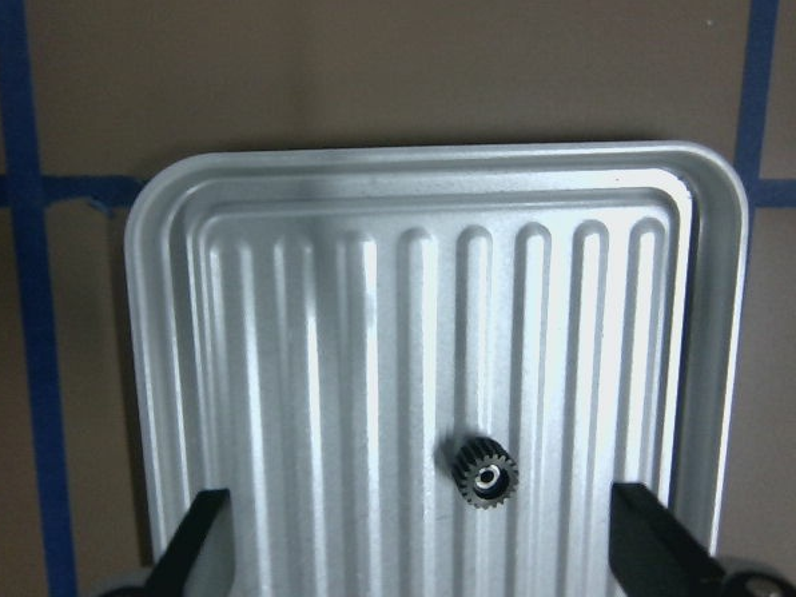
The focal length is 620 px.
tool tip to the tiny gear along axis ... 5.7 cm
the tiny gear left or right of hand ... right
